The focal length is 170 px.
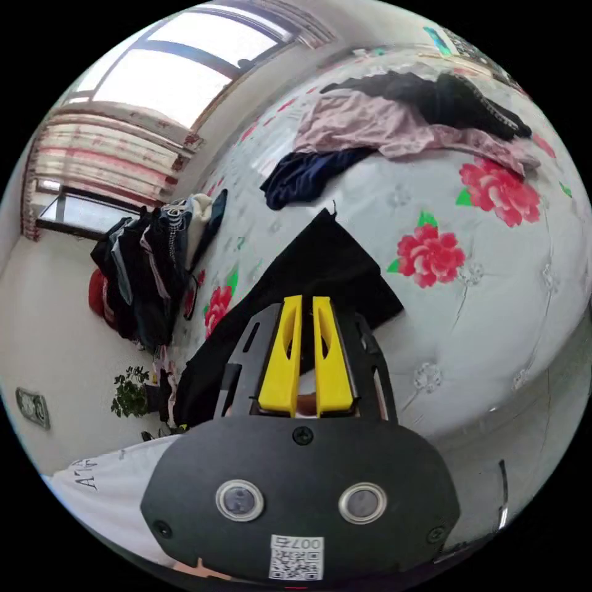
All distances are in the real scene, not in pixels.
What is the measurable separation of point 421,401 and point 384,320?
0.107 metres

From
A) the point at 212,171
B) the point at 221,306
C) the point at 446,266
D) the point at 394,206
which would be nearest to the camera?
the point at 446,266

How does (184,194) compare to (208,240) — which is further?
(184,194)

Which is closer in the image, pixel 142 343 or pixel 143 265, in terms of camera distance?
pixel 143 265

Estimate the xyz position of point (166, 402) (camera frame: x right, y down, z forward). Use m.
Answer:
(-0.727, 0.573, 0.708)

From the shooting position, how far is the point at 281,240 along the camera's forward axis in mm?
351

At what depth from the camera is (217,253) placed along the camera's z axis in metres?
0.586

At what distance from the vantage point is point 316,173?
28.0 centimetres

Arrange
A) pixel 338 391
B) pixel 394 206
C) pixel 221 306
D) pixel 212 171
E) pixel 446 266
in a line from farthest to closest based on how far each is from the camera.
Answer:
pixel 212 171
pixel 221 306
pixel 394 206
pixel 446 266
pixel 338 391

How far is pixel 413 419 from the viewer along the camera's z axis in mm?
143

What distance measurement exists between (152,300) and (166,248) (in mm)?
331

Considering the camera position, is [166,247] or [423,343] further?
[166,247]

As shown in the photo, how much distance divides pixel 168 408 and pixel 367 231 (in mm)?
1189

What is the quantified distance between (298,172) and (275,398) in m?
0.401

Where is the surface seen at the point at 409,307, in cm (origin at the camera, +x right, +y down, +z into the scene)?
(13.4, 0.8, 17.9)

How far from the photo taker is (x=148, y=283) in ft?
2.136

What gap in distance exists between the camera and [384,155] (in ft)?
0.712

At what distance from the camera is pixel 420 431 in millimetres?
133

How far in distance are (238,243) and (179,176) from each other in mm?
1663

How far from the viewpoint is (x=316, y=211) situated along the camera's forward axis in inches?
12.02

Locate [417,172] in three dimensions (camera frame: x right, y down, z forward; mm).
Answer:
(192, -202, 186)

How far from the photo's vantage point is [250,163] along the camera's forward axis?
0.625 meters

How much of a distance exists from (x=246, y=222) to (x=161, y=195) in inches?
69.18
